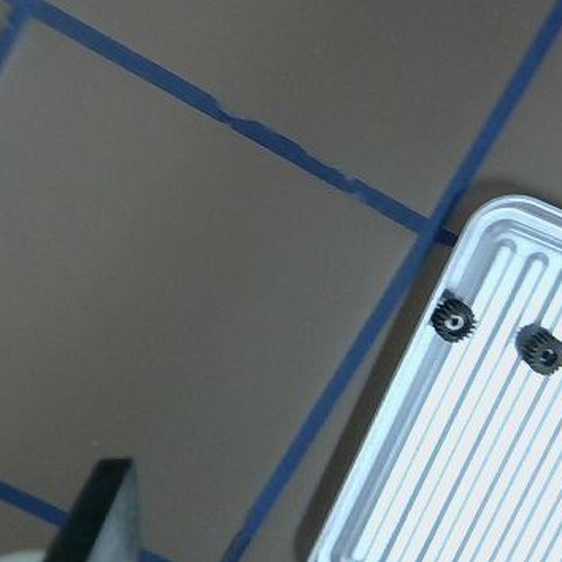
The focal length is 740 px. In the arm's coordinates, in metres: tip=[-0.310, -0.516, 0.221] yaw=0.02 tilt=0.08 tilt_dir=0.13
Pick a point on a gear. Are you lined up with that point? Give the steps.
Gear: pixel (453, 319)
Going straight down, the gripper lands at: (284, 272)
Offset right in the image ≈ 0.090 m
Offset up in the image ≈ -0.029 m
Image right, in the arm's axes = (cos(yaw), sin(yaw)) = (cos(0.02), sin(0.02)) = (1.000, 0.020)
Image up, in the arm's axes = (-sin(yaw), cos(yaw)) = (-0.020, 1.000)
Move = offset right * image right + offset up * image up = 0.090 * (1.000, 0.020) + (-0.029) * (-0.020, 1.000) = (0.091, -0.027) m
Goal = tip + move = (-0.310, -0.516) + (0.091, -0.027) = (-0.219, -0.543) m
Distance to move = sqrt(0.091^2 + (-0.027)^2) = 0.095 m
Lined up (within 0.02 m)? 0.095 >= 0.02, so no
